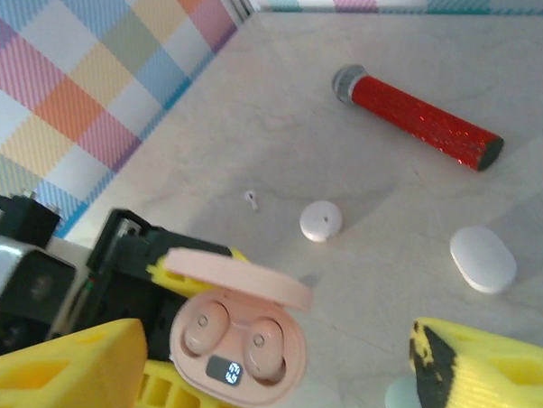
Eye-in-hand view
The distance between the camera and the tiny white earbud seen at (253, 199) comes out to 18.8 in.
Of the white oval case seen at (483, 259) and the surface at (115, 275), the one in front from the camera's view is the surface at (115, 275).
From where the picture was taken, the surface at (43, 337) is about 5.0 in away.
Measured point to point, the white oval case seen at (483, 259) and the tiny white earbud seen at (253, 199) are 10.9 in apart.
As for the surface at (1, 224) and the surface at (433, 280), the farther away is the surface at (433, 280).
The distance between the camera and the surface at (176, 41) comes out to 29.3 in.
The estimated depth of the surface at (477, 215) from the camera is 13.6 in.
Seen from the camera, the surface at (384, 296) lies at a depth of 13.7 in.
